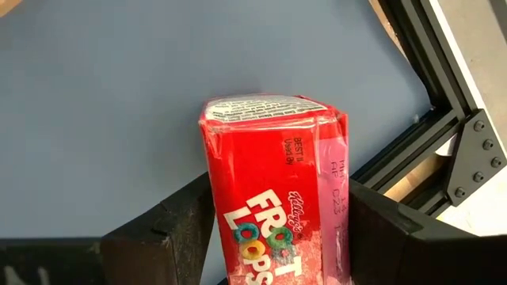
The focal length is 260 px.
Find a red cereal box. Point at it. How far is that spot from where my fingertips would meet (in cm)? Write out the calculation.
Where the fingertips would meet: at (276, 185), depth: about 10.9 cm
Red cereal box: at (275, 135), depth: about 7.2 cm
Forward = object depth - fingertip depth = 7.2 - 10.9 = -3.7 cm
Right of the fingertips: about -0.4 cm
Down from the fingertips: about -2.0 cm
Straight-line distance = sqrt(forward^2 + right^2 + down^2) = sqrt((-3.7)^2 + (-0.4)^2 + (-2.0)^2) = 4.2 cm
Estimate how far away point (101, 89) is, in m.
0.171
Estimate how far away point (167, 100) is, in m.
0.181
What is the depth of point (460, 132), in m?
0.210
